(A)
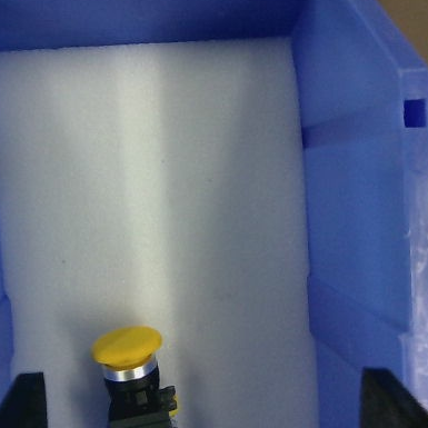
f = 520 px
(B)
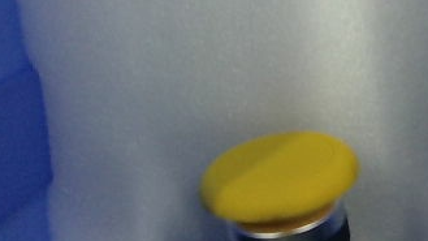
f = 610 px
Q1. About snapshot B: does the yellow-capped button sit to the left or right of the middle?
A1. right

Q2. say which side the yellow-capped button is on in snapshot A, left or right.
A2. left

